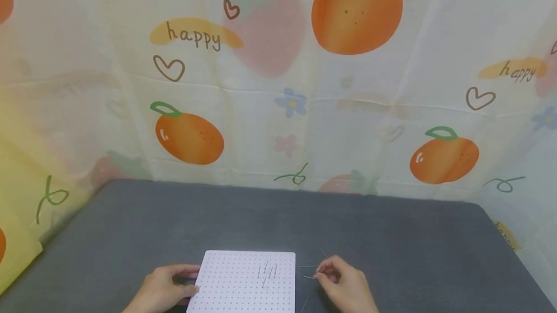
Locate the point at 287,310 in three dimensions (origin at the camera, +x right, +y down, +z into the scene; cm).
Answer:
(1.5, 29.5, 45.7)

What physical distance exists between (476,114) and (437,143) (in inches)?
4.05

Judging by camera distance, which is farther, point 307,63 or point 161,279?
point 307,63

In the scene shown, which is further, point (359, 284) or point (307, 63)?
point (307, 63)

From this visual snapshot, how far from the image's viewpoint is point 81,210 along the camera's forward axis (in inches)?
26.70

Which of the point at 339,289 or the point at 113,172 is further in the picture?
the point at 113,172

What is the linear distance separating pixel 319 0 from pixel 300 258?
0.526 m

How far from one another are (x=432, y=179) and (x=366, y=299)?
42.6cm

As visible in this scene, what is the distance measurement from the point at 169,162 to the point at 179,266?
12.71 inches

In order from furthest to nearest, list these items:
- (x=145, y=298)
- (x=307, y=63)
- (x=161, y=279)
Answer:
1. (x=307, y=63)
2. (x=161, y=279)
3. (x=145, y=298)

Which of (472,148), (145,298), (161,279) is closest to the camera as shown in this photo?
(145,298)

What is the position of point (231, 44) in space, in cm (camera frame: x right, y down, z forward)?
(-8.0, -21.9, 49.5)

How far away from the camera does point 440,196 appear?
691mm

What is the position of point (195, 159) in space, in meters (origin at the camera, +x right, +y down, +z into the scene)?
(-0.204, 0.010, 0.695)

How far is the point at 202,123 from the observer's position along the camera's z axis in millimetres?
615

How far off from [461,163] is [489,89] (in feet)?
0.686

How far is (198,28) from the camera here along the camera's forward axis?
0.484 m

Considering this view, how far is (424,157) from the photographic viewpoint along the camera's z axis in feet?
2.063

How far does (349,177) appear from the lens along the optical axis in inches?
27.05

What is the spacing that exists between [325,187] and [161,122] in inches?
17.14

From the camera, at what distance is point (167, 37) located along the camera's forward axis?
0.500 meters

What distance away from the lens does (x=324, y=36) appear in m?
0.472

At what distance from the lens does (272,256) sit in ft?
1.778
